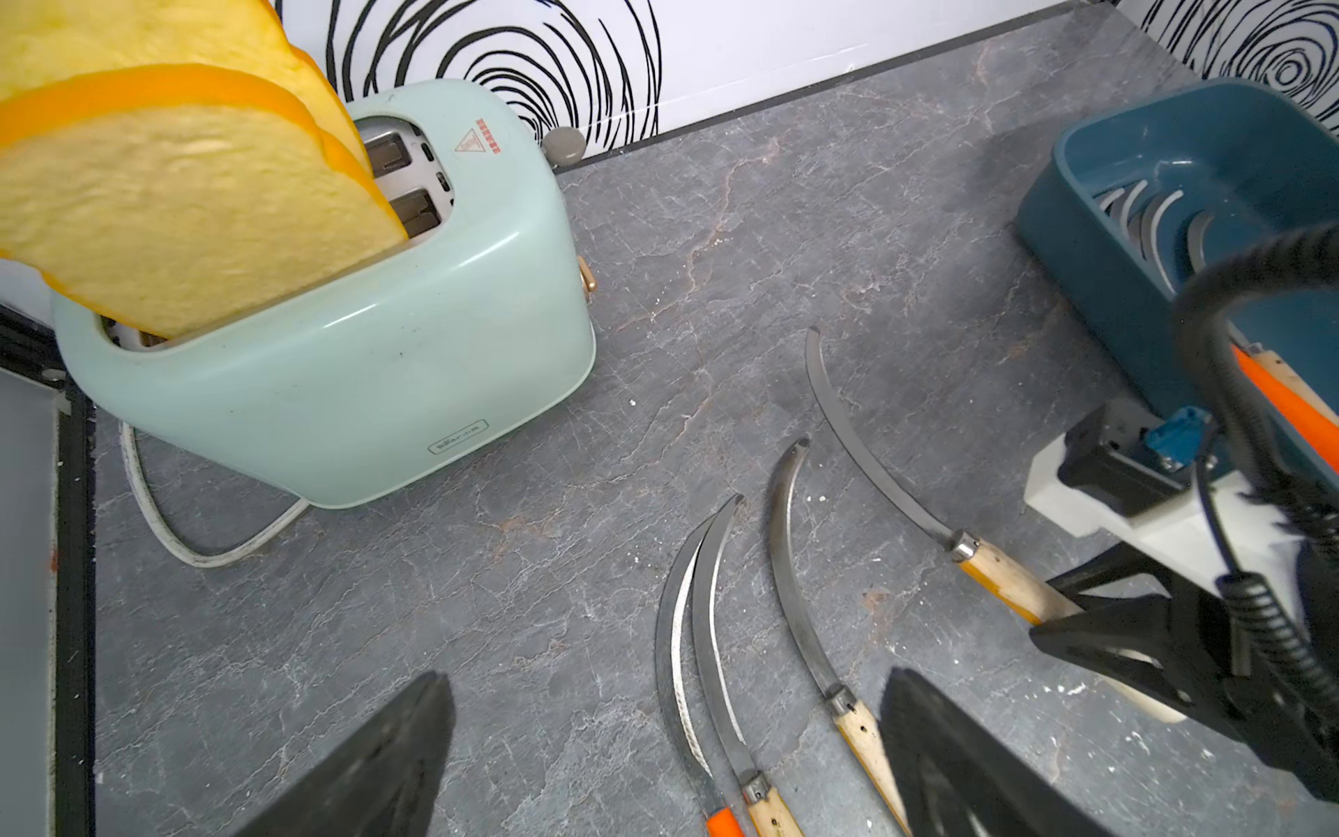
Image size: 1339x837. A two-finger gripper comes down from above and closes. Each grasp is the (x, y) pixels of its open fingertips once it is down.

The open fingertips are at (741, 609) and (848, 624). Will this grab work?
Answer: Yes

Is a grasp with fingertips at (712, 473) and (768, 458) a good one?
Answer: No

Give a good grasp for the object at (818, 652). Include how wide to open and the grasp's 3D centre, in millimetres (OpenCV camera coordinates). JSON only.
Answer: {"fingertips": [[768, 627], [822, 614]], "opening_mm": 38, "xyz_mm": [86, 123, 309]}

